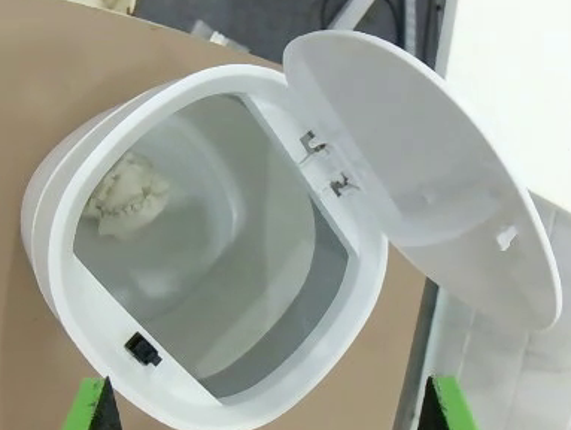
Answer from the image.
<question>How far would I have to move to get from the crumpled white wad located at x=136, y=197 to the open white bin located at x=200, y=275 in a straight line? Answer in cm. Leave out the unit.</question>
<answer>6.5</answer>
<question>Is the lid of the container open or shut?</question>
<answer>Open</answer>
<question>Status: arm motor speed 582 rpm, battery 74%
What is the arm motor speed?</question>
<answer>582 rpm</answer>
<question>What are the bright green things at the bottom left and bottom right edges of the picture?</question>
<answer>They look like the tips of the gripper's fingers.</answer>
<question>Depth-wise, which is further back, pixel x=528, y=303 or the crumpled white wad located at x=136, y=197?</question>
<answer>crumpled white wad located at x=136, y=197</answer>
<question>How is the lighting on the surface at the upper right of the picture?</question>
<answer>It is very bright there, so the white surface looks washed out with little detail.</answer>
